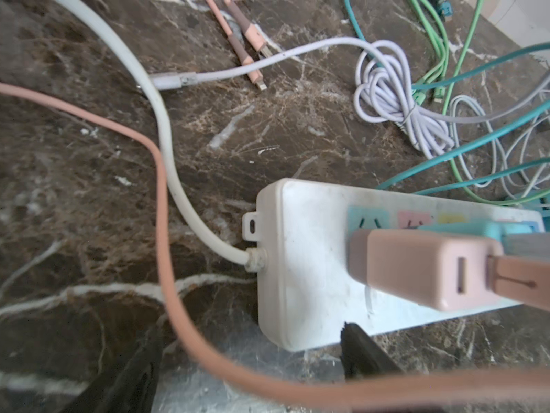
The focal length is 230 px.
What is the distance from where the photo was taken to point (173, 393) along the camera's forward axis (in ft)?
0.34

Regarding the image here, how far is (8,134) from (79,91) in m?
0.04

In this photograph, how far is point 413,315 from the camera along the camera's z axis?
0.15 m

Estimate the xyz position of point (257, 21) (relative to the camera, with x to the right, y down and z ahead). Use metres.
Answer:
(-0.013, -0.126, 0.167)

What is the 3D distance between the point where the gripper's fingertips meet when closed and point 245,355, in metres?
0.04

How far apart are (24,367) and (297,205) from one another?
13.2cm

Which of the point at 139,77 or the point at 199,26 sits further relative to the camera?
the point at 199,26

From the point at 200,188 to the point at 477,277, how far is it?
128mm

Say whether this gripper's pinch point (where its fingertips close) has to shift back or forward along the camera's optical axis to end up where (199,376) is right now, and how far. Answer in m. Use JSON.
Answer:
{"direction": "forward", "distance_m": 0.018}

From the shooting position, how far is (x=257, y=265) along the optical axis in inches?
4.62

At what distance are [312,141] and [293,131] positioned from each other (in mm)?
17

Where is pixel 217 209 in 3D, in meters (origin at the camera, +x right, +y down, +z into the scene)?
(-0.034, 0.001, 0.130)

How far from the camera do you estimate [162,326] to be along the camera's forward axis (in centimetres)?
10.7

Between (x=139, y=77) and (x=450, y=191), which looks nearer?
(x=139, y=77)

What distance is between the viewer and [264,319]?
11.9 centimetres

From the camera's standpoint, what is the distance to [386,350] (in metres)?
0.17

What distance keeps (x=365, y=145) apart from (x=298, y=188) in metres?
0.11

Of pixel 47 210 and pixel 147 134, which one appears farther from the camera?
pixel 147 134

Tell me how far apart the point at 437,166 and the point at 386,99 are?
0.288ft

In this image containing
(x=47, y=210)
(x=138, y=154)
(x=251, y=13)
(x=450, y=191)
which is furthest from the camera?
(x=450, y=191)

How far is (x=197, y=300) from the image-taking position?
4.61 inches

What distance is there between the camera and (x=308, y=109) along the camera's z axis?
176 millimetres

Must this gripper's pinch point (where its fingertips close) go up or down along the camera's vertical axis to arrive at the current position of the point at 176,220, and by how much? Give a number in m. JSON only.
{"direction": "up", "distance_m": 0.044}

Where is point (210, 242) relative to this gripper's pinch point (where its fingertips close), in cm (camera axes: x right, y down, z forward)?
(-2.2, -3.4, 2.0)

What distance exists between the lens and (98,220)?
101 mm

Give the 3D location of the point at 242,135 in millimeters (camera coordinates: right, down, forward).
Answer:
(-21, -42, 146)

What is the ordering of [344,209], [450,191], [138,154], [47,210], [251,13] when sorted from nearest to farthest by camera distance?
1. [47,210]
2. [138,154]
3. [344,209]
4. [251,13]
5. [450,191]
